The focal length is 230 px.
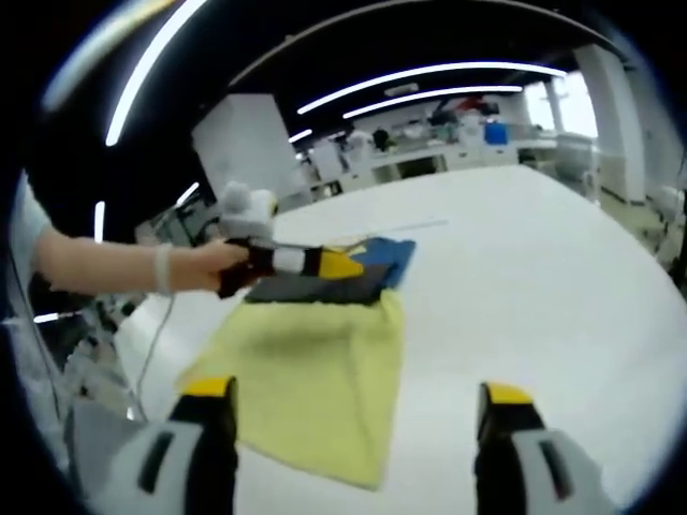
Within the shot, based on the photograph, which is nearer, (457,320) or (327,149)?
(457,320)

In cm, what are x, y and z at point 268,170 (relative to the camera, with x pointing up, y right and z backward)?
(147.1, -116.7, -268.1)

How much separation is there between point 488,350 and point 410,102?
674.3cm

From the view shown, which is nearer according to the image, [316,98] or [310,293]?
[310,293]

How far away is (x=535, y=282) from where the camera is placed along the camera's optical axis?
22.5cm

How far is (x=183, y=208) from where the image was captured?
13.244 ft

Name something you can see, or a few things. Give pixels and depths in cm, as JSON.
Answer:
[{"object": "white table", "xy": [537, 268], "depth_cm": 24.1}]

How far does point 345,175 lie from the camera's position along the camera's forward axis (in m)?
2.314

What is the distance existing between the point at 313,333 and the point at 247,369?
0.110 m

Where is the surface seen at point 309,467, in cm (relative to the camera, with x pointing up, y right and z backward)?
(-16.4, -3.8, -14.1)

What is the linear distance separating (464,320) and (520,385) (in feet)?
0.335

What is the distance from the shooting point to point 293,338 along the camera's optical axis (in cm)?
29.9

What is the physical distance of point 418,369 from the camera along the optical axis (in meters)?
0.201

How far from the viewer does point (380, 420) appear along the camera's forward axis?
16.6 cm

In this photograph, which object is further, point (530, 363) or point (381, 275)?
point (381, 275)

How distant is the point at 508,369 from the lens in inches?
6.26

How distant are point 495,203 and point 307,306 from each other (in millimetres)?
502

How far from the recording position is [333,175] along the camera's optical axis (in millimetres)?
2409
